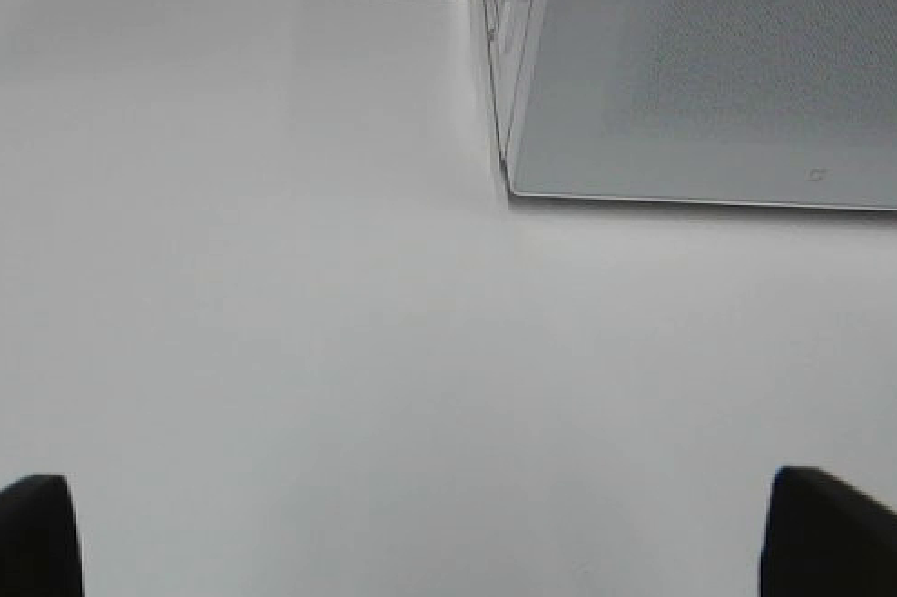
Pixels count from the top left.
**Question:** Advance the TCP 9.6 in along its approach direction: would it remain short of the microwave at 754,53? Yes or no?
**Answer:** Yes.

**Question:** You're looking through the wrist camera. How would you move to aim straight at the microwave at 754,53?
**Answer:** Right 6.5 in, up 1.2 in.

